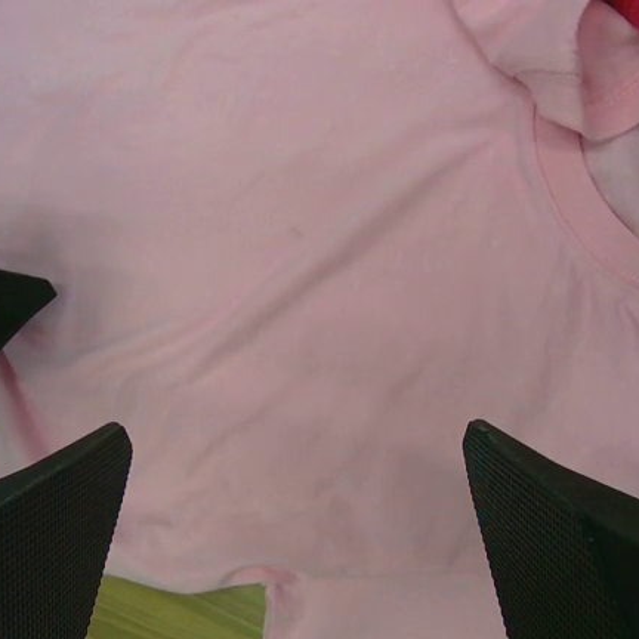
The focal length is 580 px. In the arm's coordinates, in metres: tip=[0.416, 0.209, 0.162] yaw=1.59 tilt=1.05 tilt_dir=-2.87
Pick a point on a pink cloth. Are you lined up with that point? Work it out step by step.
Pink cloth: pixel (320, 225)
Spot straight below the gripper: (421, 431)
Gap right in the picture ~ -0.050 m
Gap up in the picture ~ 0.108 m
Picture right, in the arm's axes = (cos(yaw), sin(yaw)) = (cos(1.59), sin(1.59)) = (-0.019, 1.000)
Picture up, in the arm's axes = (-sin(yaw), cos(yaw)) = (-1.000, -0.019)
Move = gap right * picture right + gap up * picture up = -0.050 * (-0.019, 1.000) + 0.108 * (-1.000, -0.019) = (-0.107, -0.052) m
Goal = tip + move = (0.416, 0.209) + (-0.107, -0.052) = (0.309, 0.157) m
Distance to move = sqrt((-0.107)**2 + (-0.052)**2) = 0.119 m
Lined up (within 0.02 m)? 0.119 >= 0.02, so no
